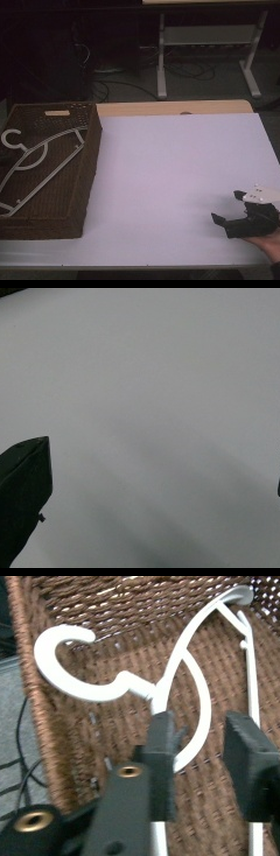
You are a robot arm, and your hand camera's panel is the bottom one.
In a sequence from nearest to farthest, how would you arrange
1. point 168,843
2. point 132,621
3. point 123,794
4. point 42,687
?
point 123,794 < point 42,687 < point 168,843 < point 132,621

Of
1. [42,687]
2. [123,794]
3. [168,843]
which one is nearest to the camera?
[123,794]

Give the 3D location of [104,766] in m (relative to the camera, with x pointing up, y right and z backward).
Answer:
(-0.047, -0.032, -0.241)

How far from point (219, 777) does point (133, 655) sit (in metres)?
0.164

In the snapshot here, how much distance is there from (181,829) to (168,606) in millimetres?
243

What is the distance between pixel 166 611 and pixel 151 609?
2.1 cm

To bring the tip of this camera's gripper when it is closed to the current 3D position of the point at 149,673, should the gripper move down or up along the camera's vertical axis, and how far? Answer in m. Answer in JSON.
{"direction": "up", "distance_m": 0.054}

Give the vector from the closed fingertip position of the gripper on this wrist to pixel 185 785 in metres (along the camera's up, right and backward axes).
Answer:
(-0.057, 0.017, -0.121)

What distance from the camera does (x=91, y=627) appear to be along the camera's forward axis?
28.9cm

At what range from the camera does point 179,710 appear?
26.3 centimetres

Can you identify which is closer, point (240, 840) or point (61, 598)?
point (240, 840)

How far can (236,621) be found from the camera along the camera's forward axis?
295 mm

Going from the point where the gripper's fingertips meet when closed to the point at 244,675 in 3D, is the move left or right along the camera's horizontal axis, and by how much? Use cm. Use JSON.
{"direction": "right", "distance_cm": 9.2}

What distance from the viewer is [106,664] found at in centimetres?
29.3

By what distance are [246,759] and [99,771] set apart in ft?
0.586

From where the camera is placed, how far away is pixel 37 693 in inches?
6.66

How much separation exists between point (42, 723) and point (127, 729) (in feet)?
0.356

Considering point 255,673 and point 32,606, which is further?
point 255,673

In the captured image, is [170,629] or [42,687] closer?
[42,687]

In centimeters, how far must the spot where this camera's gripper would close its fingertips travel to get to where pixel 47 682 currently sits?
12.3

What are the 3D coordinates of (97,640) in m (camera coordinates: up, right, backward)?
(0.087, -0.048, -0.304)

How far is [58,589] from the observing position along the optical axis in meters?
0.248

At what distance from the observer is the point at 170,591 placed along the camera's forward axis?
28.5 centimetres

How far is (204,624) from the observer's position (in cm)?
31.4

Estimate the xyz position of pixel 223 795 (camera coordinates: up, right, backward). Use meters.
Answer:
(-0.073, 0.076, -0.222)

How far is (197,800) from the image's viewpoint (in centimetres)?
22.4

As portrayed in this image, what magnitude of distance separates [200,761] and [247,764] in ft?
0.550
